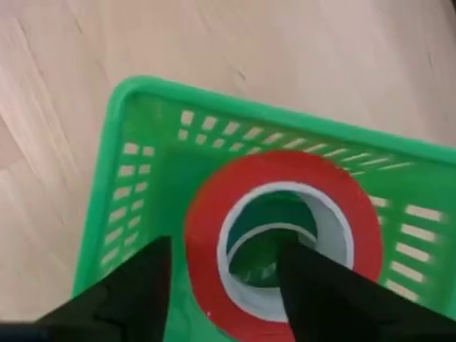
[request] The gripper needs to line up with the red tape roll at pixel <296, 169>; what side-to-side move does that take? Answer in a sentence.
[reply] For the fingers to line up with the red tape roll at pixel <296, 169>, the hand should shift 0.7 in right.
